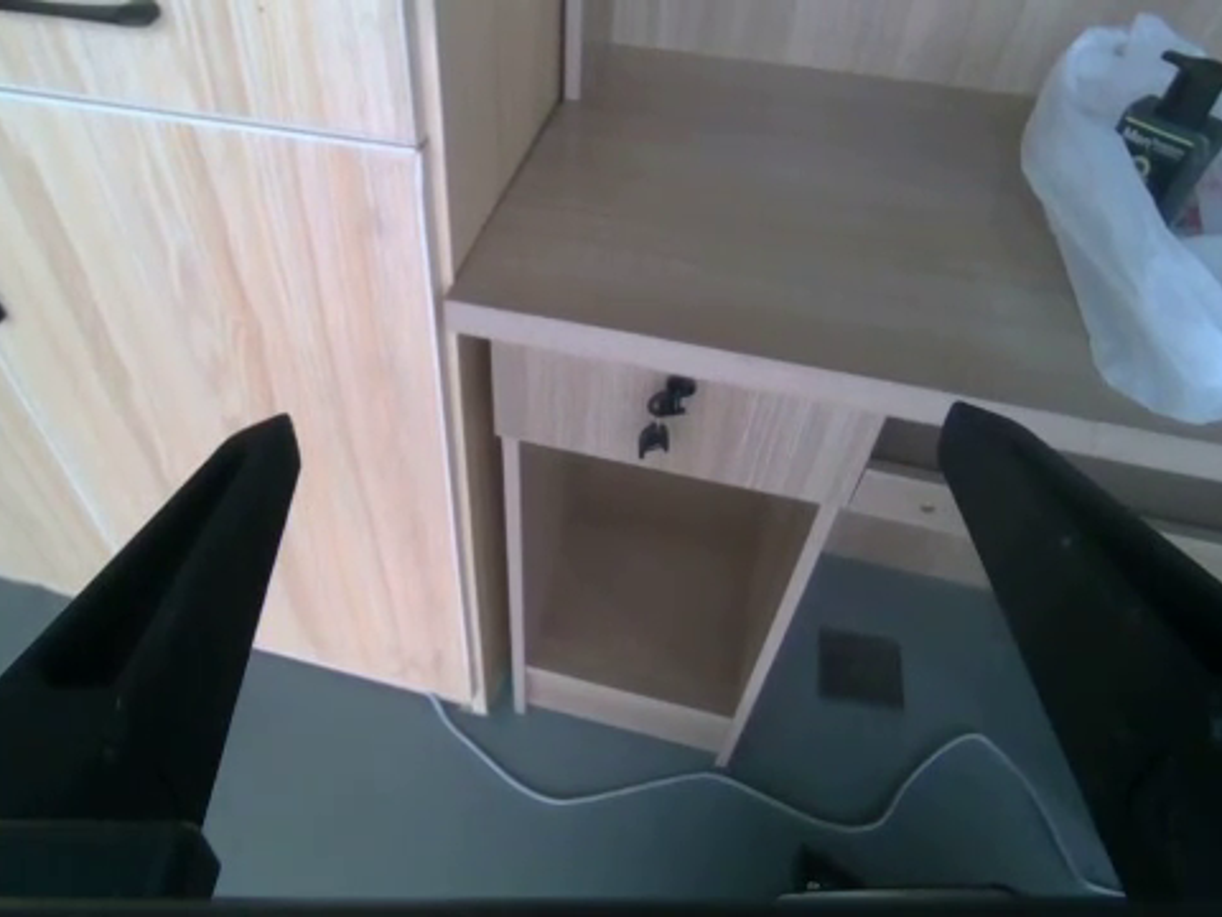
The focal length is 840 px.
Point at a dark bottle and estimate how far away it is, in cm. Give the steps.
Position in the image: (1174, 136)
Edge pixels: (1135, 102), (1216, 155)
Span in pixels = √((1216 − 1135)² + (155 − 102)²) = 97 px
Actual span ≈ 5.8 cm
Depth = focal length × actual span ÷ span in pixels = 840 × 5.8 ÷ 97 = 50.2 cm
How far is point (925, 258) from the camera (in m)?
0.566
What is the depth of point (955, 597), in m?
1.056
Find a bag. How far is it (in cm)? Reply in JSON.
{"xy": [1213, 296], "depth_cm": 44.2}
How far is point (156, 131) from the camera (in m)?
0.492
